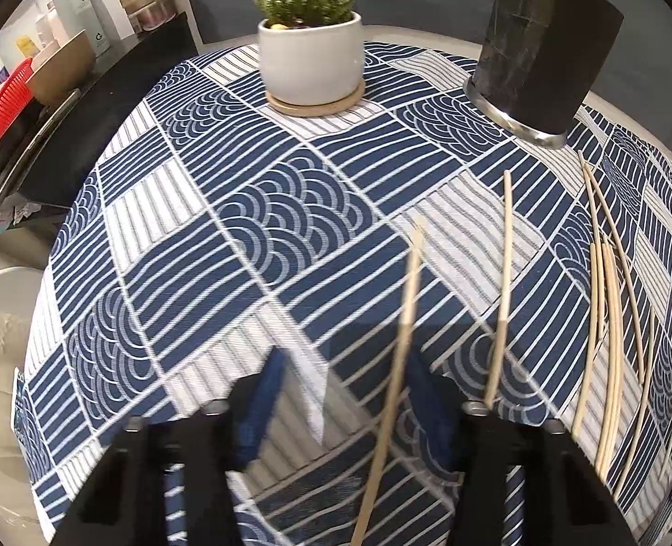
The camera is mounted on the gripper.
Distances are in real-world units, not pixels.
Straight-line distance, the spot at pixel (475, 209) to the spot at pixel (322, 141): 108 mm.
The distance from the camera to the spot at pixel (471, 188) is 161 mm.
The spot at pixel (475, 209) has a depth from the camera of 154 mm.
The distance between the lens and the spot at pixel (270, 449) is 107 mm.
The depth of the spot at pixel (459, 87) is 215 mm.
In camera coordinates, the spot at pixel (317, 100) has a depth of 178 mm.
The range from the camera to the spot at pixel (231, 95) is 213 mm.
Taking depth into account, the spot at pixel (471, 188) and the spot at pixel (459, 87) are 143 mm apart.
